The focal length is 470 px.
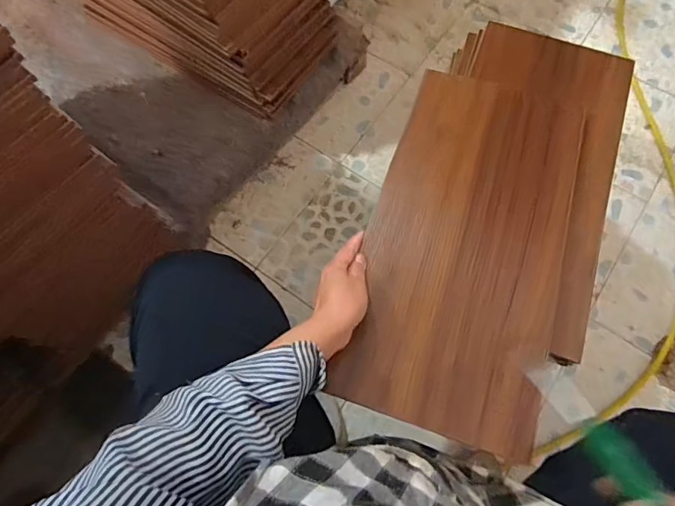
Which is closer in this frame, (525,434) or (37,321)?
(525,434)

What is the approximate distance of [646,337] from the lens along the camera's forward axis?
3.008 feet

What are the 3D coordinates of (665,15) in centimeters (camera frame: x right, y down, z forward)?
(87.6, -63.5, 121.0)

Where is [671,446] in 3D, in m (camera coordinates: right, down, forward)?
(0.351, 0.203, 0.498)

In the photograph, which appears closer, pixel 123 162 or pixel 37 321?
pixel 37 321

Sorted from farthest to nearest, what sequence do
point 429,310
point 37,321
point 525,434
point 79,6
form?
point 79,6 > point 37,321 > point 429,310 > point 525,434

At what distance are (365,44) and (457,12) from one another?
13.12 inches

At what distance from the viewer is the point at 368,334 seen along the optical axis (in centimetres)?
54.3

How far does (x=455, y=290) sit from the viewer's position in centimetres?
55.8

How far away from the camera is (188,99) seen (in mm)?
1006

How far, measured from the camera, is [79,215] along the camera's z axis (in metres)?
0.610

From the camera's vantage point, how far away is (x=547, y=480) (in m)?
0.532

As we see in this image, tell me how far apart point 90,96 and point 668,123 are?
1293mm

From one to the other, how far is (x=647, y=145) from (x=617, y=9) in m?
0.421

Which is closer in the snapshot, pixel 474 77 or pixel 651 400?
pixel 474 77

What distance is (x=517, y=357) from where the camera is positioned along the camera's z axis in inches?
20.44

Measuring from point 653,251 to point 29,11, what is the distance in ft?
4.865

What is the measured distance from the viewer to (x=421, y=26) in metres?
1.200

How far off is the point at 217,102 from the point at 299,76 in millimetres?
220

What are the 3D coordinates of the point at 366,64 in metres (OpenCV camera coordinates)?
(0.074, -0.470, 1.150)

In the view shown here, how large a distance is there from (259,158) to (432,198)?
1.588 feet

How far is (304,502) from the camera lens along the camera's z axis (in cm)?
29.5

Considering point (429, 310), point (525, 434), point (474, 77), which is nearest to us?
point (525, 434)
